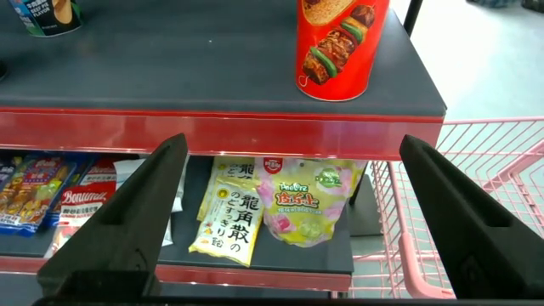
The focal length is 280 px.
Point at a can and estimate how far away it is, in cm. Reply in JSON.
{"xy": [341, 24], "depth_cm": 18.5}
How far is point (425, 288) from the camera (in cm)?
32.3
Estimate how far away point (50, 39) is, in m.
0.34
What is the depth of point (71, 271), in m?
0.06
